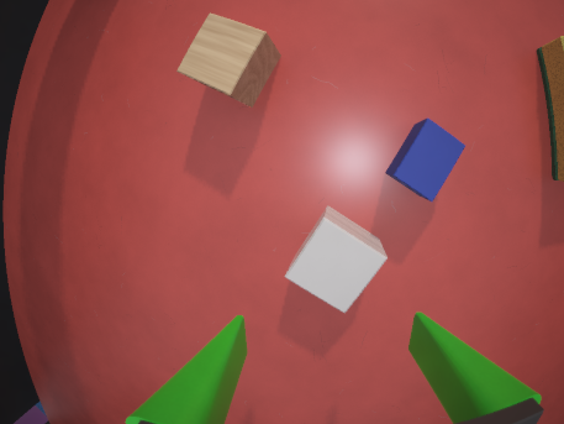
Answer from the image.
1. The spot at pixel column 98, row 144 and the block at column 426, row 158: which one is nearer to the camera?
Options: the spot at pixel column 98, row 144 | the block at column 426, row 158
the block at column 426, row 158
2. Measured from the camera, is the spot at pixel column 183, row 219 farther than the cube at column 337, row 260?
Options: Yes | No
Yes
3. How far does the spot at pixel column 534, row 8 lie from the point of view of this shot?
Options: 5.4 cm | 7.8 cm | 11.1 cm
11.1 cm
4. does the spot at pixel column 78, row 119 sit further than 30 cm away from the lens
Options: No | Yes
No
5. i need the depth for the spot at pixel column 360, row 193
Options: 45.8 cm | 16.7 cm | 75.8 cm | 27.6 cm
16.7 cm
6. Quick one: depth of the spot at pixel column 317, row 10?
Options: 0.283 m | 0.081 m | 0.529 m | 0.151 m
0.151 m
